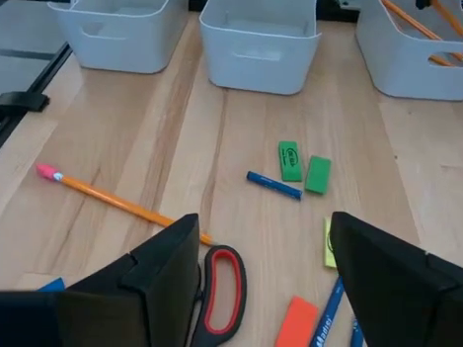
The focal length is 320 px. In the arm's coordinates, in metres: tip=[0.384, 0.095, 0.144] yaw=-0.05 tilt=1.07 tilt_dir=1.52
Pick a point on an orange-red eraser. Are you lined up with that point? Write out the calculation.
Orange-red eraser: pixel (296, 322)
Spot straight below the gripper: (248, 338)
Error right in the picture ~ 0.036 m
Error up in the picture ~ 0.010 m
Picture right, in the arm's axes = (cos(yaw), sin(yaw)) = (cos(-0.05), sin(-0.05)) = (0.999, -0.050)
Picture up, in the arm's axes = (-sin(yaw), cos(yaw)) = (0.050, 0.999)
Move = error right * picture right + error up * picture up = 0.036 * (0.999, -0.050) + 0.010 * (0.050, 0.999) = (0.036, 0.008) m
New position = tip + move = (0.384, 0.095) + (0.036, 0.008) = (0.420, 0.103) m
Length of the move = sqrt(0.036**2 + 0.008**2) = 0.037 m
Lined up (within 0.02 m)? 0.037 >= 0.02, so no
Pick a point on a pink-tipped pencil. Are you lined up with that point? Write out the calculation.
Pink-tipped pencil: pixel (118, 201)
Spot straight below the gripper: (248, 338)
Error right in the picture ~ -0.115 m
Error up in the picture ~ 0.109 m
Picture right, in the arm's axes = (cos(yaw), sin(yaw)) = (cos(-0.05), sin(-0.05)) = (0.999, -0.050)
Picture up, in the arm's axes = (-sin(yaw), cos(yaw)) = (0.050, 0.999)
Move = error right * picture right + error up * picture up = -0.115 * (0.999, -0.050) + 0.109 * (0.050, 0.999) = (-0.109, 0.115) m
New position = tip + move = (0.384, 0.095) + (-0.109, 0.115) = (0.275, 0.210) m
Length of the move = sqrt((-0.109)**2 + 0.115**2) = 0.158 m
Lined up (within 0.02 m)? 0.158 >= 0.02, so no
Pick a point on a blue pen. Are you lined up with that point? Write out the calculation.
Blue pen: pixel (273, 185)
Spot straight below the gripper: (248, 338)
Error right in the picture ~ 0.027 m
Error up in the picture ~ 0.133 m
Picture right, in the arm's axes = (cos(yaw), sin(yaw)) = (cos(-0.05), sin(-0.05)) = (0.999, -0.050)
Picture up, in the arm's axes = (-sin(yaw), cos(yaw)) = (0.050, 0.999)
Move = error right * picture right + error up * picture up = 0.027 * (0.999, -0.050) + 0.133 * (0.050, 0.999) = (0.034, 0.132) m
New position = tip + move = (0.384, 0.095) + (0.034, 0.132) = (0.418, 0.227) m
Length of the move = sqrt(0.034**2 + 0.132**2) = 0.136 m
Lined up (within 0.02 m)? 0.136 >= 0.02, so no
